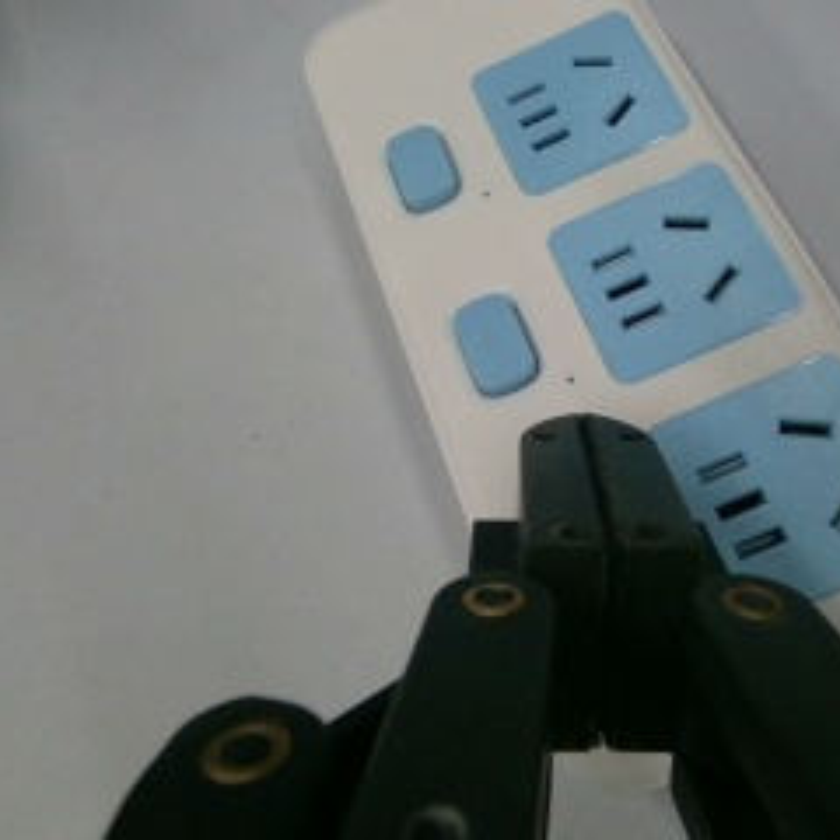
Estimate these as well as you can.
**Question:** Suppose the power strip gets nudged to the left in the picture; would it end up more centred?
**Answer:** Yes

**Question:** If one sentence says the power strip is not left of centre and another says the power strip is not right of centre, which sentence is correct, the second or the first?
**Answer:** The first

